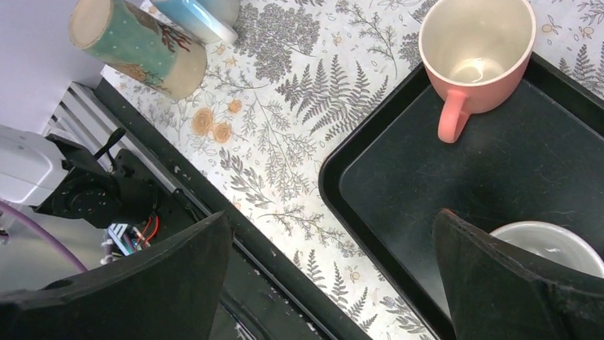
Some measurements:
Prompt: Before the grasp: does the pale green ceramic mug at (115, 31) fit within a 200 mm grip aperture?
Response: Yep

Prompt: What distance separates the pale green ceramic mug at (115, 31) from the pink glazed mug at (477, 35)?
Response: Roughly 379 mm

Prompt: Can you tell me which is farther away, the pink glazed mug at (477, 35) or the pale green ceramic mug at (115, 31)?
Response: The pale green ceramic mug

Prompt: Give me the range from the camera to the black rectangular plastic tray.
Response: Roughly 316 mm

